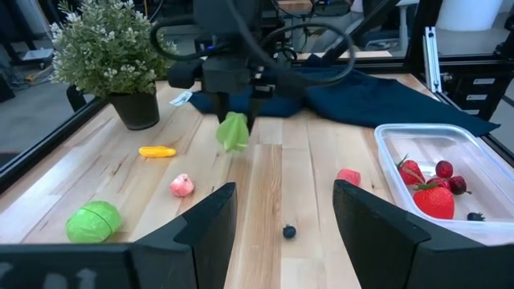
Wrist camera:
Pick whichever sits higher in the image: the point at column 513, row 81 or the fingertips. The point at column 513, row 81
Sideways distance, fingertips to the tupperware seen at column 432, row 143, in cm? Right 25.6 cm
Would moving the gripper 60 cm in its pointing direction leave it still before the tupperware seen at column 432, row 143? Nope
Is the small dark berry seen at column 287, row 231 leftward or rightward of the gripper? Right
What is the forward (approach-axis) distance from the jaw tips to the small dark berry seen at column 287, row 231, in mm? Approximately 144 mm
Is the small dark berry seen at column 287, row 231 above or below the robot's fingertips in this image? Below
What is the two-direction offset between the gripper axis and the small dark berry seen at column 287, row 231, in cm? Right 2.1 cm, down 13.2 cm
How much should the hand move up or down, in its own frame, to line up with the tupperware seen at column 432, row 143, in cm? Down 7.5 cm
